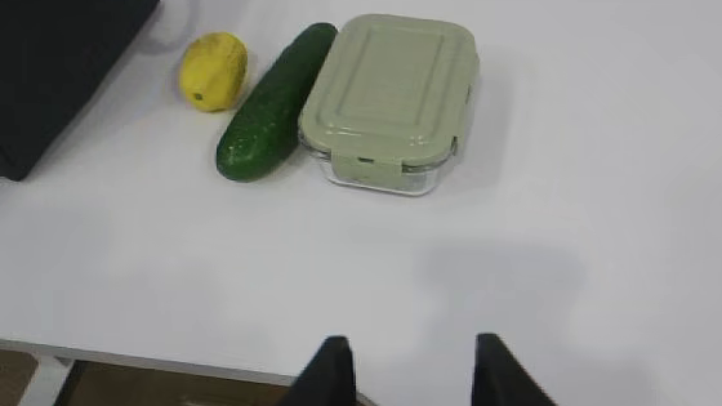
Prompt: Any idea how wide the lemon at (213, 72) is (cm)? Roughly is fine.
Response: About 5 cm across.

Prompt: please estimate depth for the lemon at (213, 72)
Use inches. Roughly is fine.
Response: It's about 18 in away.

